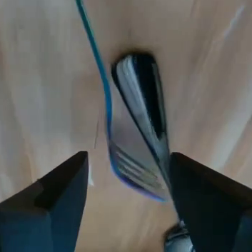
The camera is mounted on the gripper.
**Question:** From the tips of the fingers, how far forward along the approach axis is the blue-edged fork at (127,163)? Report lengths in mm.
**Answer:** 19 millimetres

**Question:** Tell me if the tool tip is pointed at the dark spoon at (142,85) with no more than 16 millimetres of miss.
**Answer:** no

